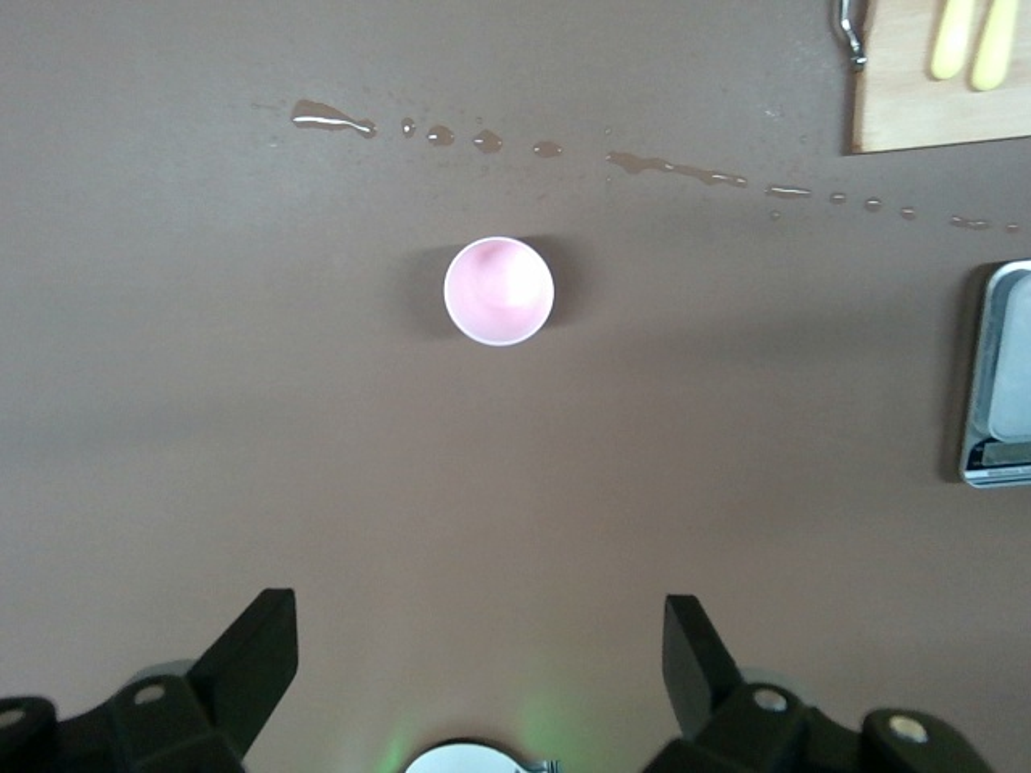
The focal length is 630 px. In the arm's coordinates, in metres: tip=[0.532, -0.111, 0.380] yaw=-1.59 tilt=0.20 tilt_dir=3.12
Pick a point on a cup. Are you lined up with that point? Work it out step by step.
Cup: at (498, 290)
Spot straight below the gripper: (507, 336)
Gap right in the picture ~ -0.006 m
Gap up in the picture ~ 0.040 m
Picture right, in the arm's axes = (cos(yaw), sin(yaw)) = (cos(-1.59), sin(-1.59)) = (-0.019, -1.000)
Picture up, in the arm's axes = (-sin(yaw), cos(yaw)) = (1.000, -0.019)
Move = gap right * picture right + gap up * picture up = -0.006 * (-0.019, -1.000) + 0.040 * (1.000, -0.019) = (0.040, 0.005) m
Goal = tip + move = (0.532, -0.111) + (0.040, 0.005) = (0.572, -0.106) m
Distance to move = sqrt(0.040**2 + 0.005**2) = 0.040 m
Lined up (within 0.02 m)? 0.040 >= 0.02, so no
